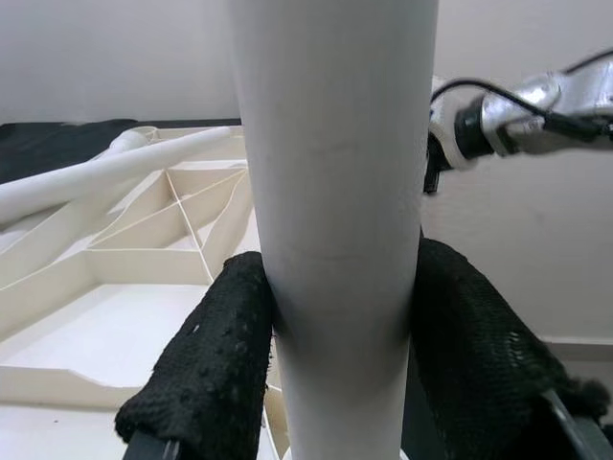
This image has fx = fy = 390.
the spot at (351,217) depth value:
6.7 cm
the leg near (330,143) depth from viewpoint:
6.2 cm
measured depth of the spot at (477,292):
6.9 cm
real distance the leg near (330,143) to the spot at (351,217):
1.3 cm
